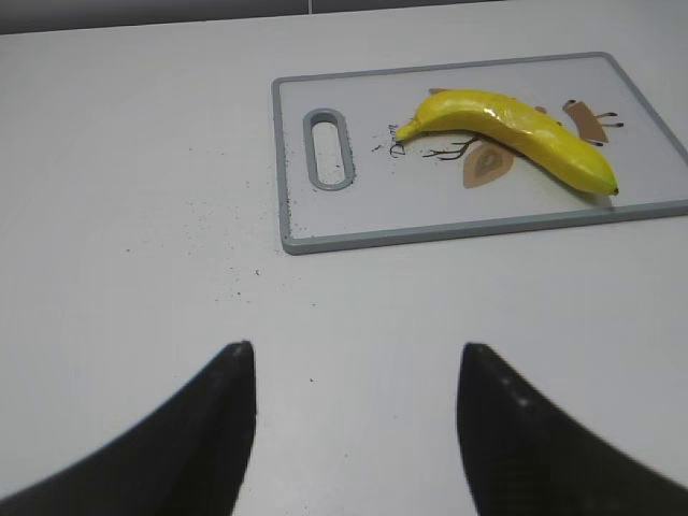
nearest pick (the banana @ (516, 129), point (540, 331))	point (540, 331)
farther-by the board @ (484, 228) vs point (52, 405)	2.8 inches
d(the board @ (484, 228), point (297, 138))	7.7 inches
Distance (the banana @ (516, 129), point (618, 259))	5.3 inches
distance camera to point (297, 138)	19.7 inches
Euclidean distance point (540, 331) to point (52, 405)	13.1 inches
point (574, 235) distance from lens	16.5 inches
